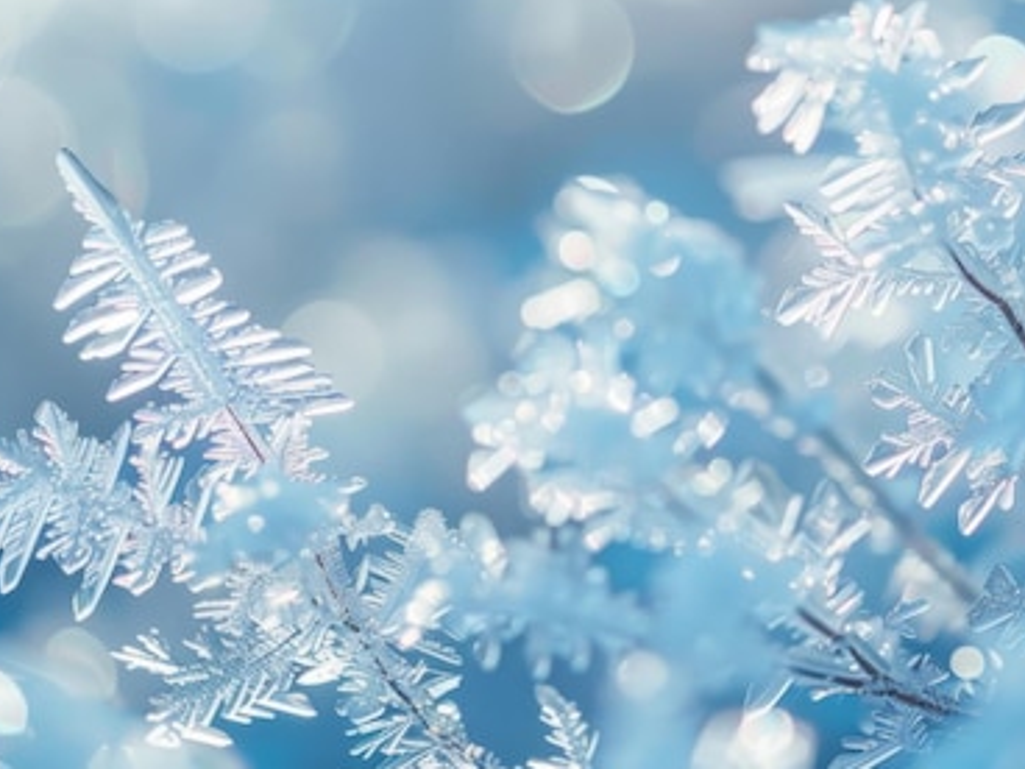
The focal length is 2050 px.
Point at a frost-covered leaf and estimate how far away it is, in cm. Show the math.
Pixel: (182, 338)
Edge pixels: (59, 154), (304, 469)
Apparent span = √((304 − 59)² + (469 − 154)²) = 399 px
True span ≈ 1.8 cm
Depth = focal length × true span / apparent span = 2050 × 1.8 / 399 = 9.2 cm
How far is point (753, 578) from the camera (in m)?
0.081
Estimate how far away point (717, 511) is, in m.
0.082
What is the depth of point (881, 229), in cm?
8.5
